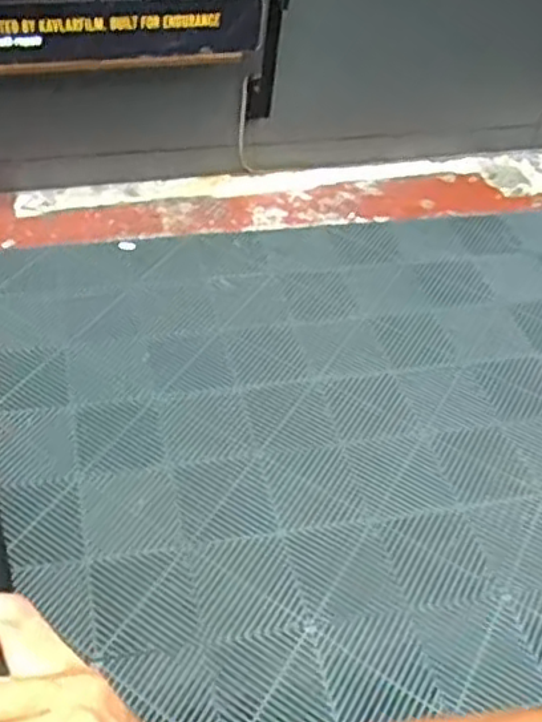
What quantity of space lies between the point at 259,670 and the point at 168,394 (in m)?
0.63

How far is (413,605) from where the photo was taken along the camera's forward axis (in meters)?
1.57

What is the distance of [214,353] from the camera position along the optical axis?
6.408 feet

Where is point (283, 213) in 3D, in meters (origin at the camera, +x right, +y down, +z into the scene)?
(0.036, -0.433, 2.312)

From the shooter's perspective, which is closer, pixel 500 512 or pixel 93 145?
pixel 500 512

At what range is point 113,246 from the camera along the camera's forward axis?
2106mm

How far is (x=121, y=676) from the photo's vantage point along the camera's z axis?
1415mm

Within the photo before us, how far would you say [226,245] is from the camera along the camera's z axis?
2.19 meters

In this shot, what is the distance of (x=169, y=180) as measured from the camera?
2386 mm

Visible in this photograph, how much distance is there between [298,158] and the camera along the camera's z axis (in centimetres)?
245.9

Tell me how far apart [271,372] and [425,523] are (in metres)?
0.49

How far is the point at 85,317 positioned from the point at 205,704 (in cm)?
93.0

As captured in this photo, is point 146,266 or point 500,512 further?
point 146,266

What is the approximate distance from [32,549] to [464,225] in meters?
1.55

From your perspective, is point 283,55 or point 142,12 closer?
point 142,12

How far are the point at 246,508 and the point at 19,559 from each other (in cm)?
46.2

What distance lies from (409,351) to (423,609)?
706 mm

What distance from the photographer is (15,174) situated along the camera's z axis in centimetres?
229.3

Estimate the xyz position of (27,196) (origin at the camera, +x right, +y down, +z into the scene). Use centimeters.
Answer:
(-70.6, -47.7, 221.6)

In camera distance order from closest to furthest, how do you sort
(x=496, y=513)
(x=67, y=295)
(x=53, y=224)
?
(x=496, y=513) < (x=67, y=295) < (x=53, y=224)

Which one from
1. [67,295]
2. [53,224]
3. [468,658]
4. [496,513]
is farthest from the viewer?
[53,224]

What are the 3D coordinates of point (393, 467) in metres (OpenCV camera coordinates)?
(0.266, 0.230, 1.805)

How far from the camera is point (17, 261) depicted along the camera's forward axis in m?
1.94
